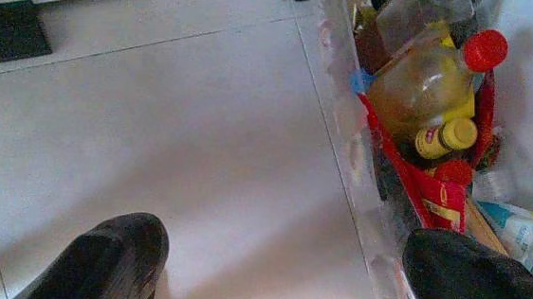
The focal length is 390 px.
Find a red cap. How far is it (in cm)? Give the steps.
Location: (485, 50)
Edges: (476, 34), (494, 66)
Span in the image = √((494 - 476)² + (66 - 34)²) = 37 px
Real span ≈ 3.2 cm
Distance from the camera = focal length · real span / span in the image = 390 · 3.2 / 37 = 33.7 cm
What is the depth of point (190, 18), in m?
0.699
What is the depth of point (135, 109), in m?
0.667
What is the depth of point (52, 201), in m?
0.635
